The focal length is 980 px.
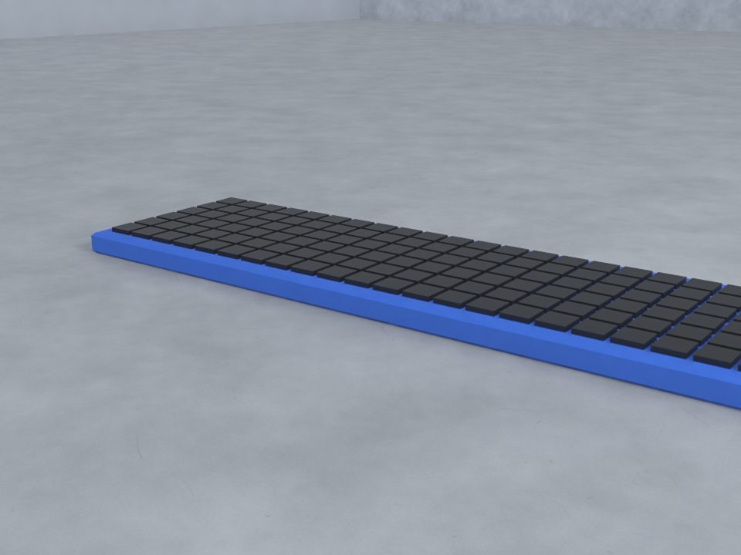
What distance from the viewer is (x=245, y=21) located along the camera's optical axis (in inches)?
135.91

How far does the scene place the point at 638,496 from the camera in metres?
0.34

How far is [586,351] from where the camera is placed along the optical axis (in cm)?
44.4

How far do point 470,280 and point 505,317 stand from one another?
62 mm

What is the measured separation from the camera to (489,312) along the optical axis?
0.48 metres

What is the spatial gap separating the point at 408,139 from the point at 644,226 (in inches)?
16.56

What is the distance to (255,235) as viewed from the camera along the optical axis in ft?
2.03

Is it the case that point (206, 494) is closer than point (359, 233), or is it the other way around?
point (206, 494)

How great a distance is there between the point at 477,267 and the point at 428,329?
0.07m

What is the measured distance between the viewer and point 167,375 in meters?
0.45

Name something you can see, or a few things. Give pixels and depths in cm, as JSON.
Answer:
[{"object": "keyboard", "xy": [461, 290], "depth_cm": 51.1}]

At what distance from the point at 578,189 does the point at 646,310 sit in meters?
0.36

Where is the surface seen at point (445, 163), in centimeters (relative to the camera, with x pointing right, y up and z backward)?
(7.2, 10.9, -94.2)

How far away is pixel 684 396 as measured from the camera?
42.3 centimetres

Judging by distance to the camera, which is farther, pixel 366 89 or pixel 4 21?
pixel 4 21

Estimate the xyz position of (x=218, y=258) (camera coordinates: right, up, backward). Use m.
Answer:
(-0.090, 0.011, -0.579)

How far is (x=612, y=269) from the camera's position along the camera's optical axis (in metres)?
0.55

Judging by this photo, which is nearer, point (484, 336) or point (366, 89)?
point (484, 336)
